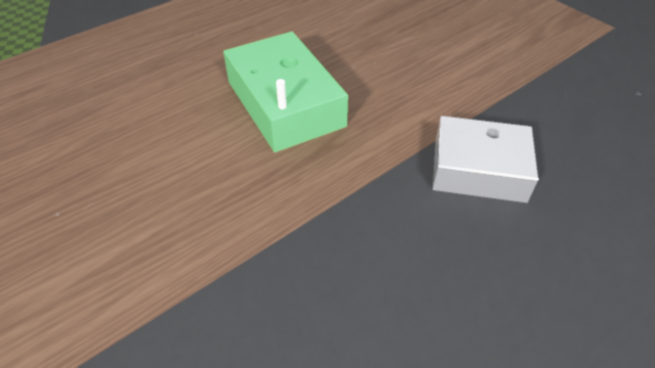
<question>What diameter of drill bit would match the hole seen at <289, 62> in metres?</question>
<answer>roughly 0.014 meters</answer>
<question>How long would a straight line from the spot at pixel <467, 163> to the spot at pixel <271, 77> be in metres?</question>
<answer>roughly 0.157 meters</answer>
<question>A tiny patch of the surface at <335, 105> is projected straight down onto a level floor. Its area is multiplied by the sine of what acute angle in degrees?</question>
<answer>roughly 1 deg</answer>
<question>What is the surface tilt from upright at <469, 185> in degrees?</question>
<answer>roughly 0 deg</answer>
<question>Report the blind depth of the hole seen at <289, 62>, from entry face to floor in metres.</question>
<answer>roughly 0.004 meters</answer>
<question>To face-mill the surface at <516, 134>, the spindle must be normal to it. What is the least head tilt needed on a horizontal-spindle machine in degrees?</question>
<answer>roughly 90 deg</answer>
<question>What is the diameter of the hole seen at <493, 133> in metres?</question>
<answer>roughly 0.011 meters</answer>
